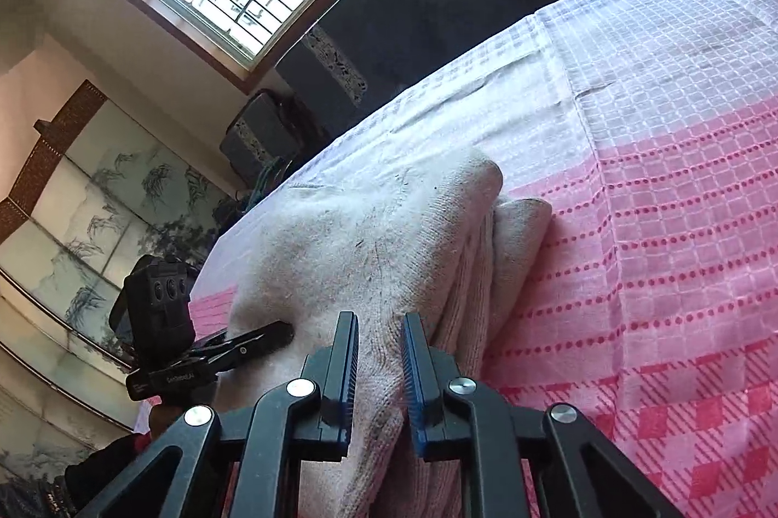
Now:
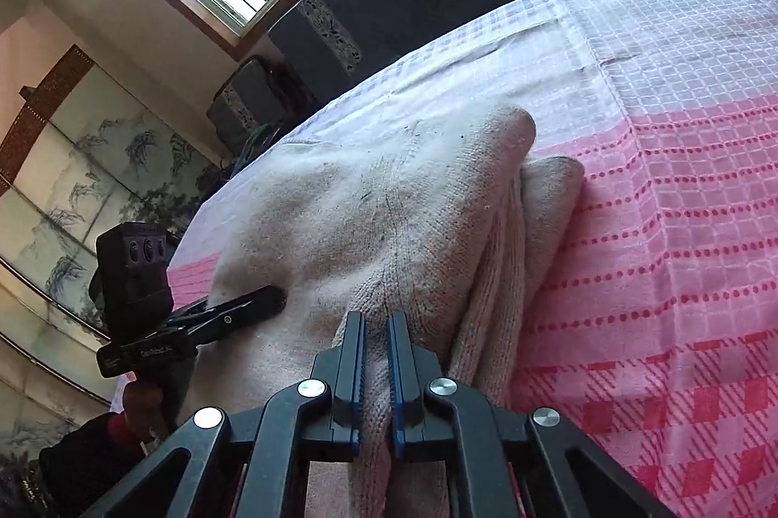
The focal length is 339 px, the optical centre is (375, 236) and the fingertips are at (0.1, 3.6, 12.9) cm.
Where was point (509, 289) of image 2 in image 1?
[474, 322]
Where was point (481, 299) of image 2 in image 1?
[446, 331]
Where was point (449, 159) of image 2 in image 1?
[424, 209]
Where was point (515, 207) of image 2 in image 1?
[485, 247]
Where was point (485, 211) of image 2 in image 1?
[453, 254]
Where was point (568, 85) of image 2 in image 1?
[544, 121]
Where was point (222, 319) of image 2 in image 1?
[238, 349]
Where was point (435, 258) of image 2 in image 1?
[412, 292]
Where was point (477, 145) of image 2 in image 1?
[447, 196]
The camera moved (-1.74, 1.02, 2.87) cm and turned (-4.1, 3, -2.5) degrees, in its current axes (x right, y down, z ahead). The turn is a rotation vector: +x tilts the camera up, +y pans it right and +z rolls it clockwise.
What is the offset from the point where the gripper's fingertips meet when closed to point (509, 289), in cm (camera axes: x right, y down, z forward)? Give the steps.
Match in image 1: (474, 322)
Lens distortion: small
Corrected for the turn = (474, 322) rotated by (4.1, -3, 2.5) degrees = (450, 299)
Disparity in x = 450 − 509 = -59 px
Pixels from centre = 450 − 375 = 75 px
Depth = (focal length × move right − pixels from centre × move ahead) ÷ disparity = (339 × (-1.74) − 75 × 2.87) ÷ (-59) = (-589.86 − 215.25) ÷ (-59) = -805.11 ÷ (-59) = 13.6 cm
Right of the camera ≈ 5.8 cm
Down from the camera ≈ 2.3 cm
Offset = (right, down, depth) − fingertips = (5.8, 2.3, 13.6) − (0.1, 3.6, 12.9) = (5.7, -1.3, 0.7) cm
If I closed now, would that point be between the fingertips? no
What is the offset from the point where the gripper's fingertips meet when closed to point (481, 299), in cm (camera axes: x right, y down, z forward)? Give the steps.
Match in image 1: (446, 331)
Lens distortion: small
Corrected for the turn = (446, 331) rotated by (4.1, -3, 2.5) degrees = (423, 307)
Disparity in x = 423 − 481 = -58 px
Pixels from centre = 423 − 375 = 48 px
Depth = (focal length × move right − pixels from centre × move ahead) ÷ disparity = (339 × (-1.74) − 48 × 2.87) ÷ (-58) = (-589.86 − 137.76) ÷ (-58) = -727.62 ÷ (-58) = 12.5 cm
Right of the camera ≈ 4.1 cm
Down from the camera ≈ 2.5 cm
Offset = (right, down, depth) − fingertips = (4.1, 2.5, 12.5) − (0.1, 3.6, 12.9) = (4.0, -1.1, -0.4) cm
If I closed now, would that point be between the fingertips? maybe
